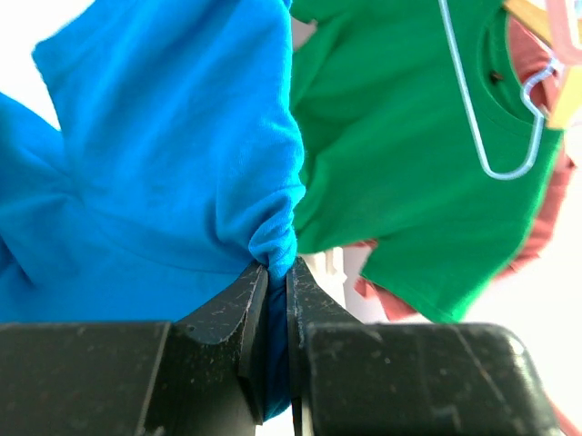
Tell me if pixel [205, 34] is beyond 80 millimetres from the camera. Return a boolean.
true
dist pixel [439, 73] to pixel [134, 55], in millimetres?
430 millimetres
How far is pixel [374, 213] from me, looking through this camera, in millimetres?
522 millimetres
